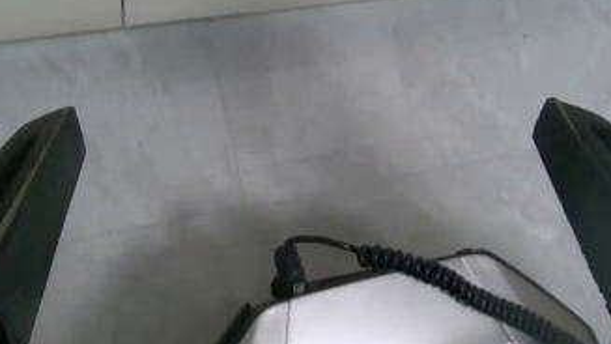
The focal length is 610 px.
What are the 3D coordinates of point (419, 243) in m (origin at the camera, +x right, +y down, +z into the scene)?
(0.156, 0.099, 0.860)

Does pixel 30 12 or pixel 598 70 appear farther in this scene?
pixel 598 70

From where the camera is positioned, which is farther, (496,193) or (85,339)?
(496,193)

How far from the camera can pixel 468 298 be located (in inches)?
23.03

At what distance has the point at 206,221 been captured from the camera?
2.549ft

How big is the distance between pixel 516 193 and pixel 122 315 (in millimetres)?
583

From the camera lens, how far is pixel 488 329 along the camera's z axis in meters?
0.590

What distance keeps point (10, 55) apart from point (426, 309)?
0.576m

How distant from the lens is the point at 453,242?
0.877 m

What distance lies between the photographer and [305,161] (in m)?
0.838

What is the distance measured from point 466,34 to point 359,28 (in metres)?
0.187

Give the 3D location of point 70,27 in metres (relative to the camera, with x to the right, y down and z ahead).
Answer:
(-0.251, -0.154, 0.630)

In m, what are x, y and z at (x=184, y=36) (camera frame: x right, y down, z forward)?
(-0.164, -0.182, 0.808)

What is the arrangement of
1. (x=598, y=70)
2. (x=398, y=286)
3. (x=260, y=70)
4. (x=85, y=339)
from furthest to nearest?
(x=598, y=70)
(x=260, y=70)
(x=85, y=339)
(x=398, y=286)

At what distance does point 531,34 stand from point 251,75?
18.98 inches

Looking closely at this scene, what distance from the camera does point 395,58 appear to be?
3.000ft

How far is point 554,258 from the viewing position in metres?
0.913

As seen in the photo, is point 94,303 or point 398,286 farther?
point 94,303

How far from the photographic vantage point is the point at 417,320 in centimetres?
57.3

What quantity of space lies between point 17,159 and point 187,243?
65.2cm

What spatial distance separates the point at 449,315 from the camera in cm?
58.3

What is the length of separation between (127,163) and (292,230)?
0.230 m

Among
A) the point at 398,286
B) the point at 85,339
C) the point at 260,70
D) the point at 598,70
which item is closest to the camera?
the point at 398,286
